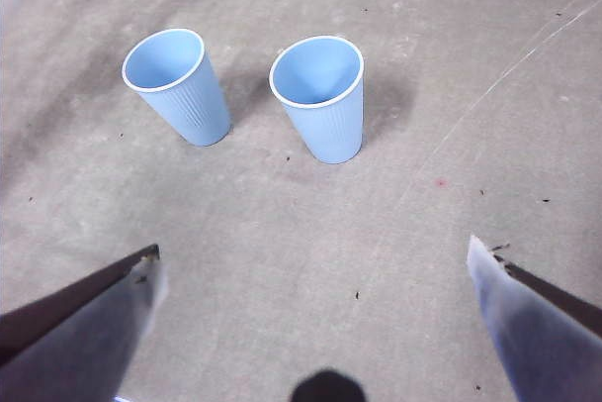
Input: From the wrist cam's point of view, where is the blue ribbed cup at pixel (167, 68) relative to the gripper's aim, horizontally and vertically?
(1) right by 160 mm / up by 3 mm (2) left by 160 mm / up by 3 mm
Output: 2
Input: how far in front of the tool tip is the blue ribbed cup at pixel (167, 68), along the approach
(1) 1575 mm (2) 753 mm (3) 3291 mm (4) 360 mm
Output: 4
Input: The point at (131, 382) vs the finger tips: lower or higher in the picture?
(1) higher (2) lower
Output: 2
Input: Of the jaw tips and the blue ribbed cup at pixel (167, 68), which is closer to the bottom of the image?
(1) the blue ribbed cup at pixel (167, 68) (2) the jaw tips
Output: 2
